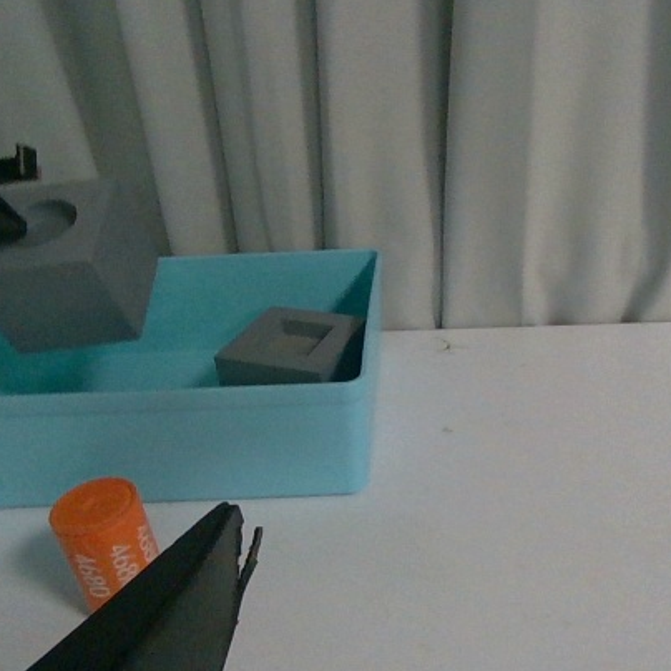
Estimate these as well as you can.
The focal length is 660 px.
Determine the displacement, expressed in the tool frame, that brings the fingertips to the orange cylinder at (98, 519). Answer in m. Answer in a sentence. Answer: It's 0.187 meters left, 0.182 meters down and 0.187 meters forward in the gripper's frame.
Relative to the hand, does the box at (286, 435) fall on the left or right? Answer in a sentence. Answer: With the gripper as reference, the box at (286, 435) sits to the left.
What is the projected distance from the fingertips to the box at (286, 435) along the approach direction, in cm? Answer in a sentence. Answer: Looking down the gripper's axis, the fingertips are behind the box at (286, 435) by 28.6 centimeters.
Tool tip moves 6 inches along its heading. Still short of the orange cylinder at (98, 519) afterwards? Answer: yep
